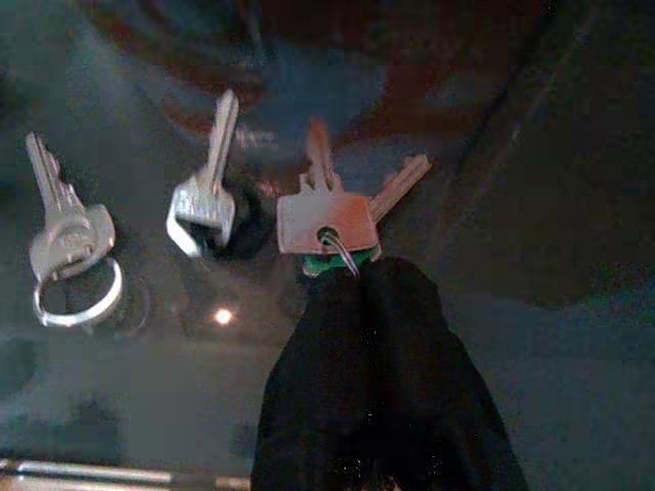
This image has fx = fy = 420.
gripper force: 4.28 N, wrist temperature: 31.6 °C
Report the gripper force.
The gripper force is 4.28 N.
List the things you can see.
Keys, key rings, black gripper fingers, dark glossy surface
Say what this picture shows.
Several metal keys lie in a row on a dark, shiny surface, with black gripper fingers reaching up to the ones on the right.
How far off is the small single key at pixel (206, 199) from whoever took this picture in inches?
4.6 inches
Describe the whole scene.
Silver-coloured keys are spread across a dark, reflective surface, and the one on the far left has a metal ring through it. Black gripper fingers come up from the bottom edge to a pair of keys on a ring, with a bit of green showing beneath them. A small bright spot of light reflects off the surface, and the image is dim and slightly blurry.
